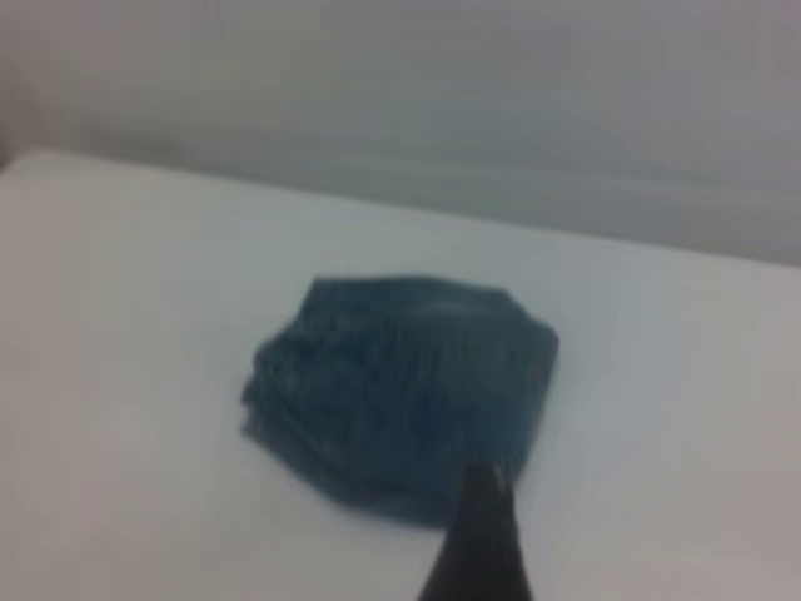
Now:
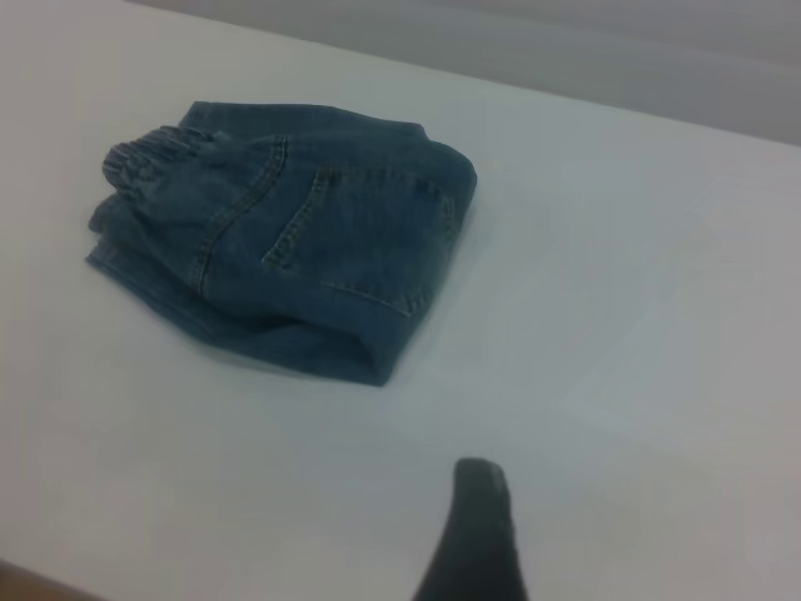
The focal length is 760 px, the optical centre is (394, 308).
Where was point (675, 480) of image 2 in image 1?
out of view
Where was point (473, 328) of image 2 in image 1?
[565, 479]
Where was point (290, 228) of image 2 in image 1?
[404, 403]
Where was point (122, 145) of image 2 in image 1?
[266, 345]
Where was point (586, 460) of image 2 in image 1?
out of view
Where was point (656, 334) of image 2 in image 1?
[730, 479]
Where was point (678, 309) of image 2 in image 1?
[750, 453]
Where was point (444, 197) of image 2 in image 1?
[531, 362]
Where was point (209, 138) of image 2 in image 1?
[332, 326]
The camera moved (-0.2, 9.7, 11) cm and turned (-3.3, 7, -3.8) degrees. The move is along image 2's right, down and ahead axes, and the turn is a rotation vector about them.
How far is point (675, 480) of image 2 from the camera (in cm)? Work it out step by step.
Same point in image 1: out of view, so can't triangulate
Depth ≈ 47.2 cm
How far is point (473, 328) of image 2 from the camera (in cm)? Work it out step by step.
Same point in image 1: (565, 479)
Lens distortion: small
With the camera's turn undone = (565, 479) rotated by (3.3, -7, 3.8) degrees = (458, 438)
Disparity in y = 438 − 328 = 110 px
Pixels from centre = 438 − 308 = 130 px
Depth = (focal length × move down − pixels from centre × move ahead) ÷ disparity = (760 × 9.7 − 130 × 11) ÷ 110 = (7372 − 1430) ÷ 110 = 5942 ÷ 110 = 54.0 cm
